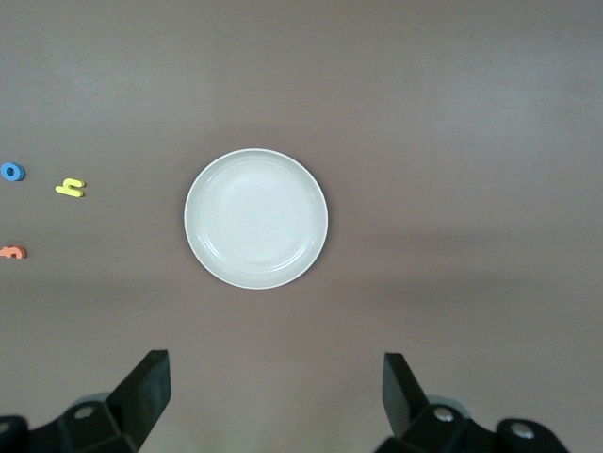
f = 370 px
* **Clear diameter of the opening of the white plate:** 7.4 inches
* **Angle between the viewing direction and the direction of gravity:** 12 deg
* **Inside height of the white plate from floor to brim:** 0.7 inches
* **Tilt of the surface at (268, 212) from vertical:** 89 deg
